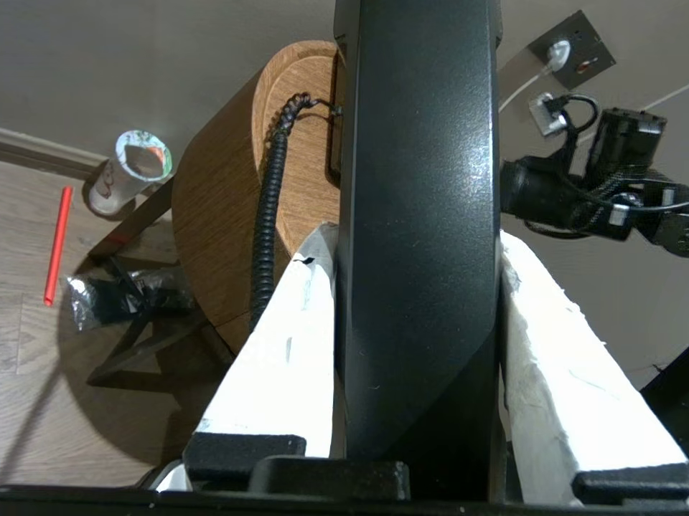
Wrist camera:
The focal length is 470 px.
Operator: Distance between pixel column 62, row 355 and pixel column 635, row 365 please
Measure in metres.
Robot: 1.082
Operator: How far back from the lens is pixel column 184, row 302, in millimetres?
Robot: 971
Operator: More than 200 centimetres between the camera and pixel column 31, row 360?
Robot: no
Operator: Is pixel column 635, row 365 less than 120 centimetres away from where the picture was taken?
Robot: yes
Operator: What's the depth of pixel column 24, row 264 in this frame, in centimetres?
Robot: 82.9
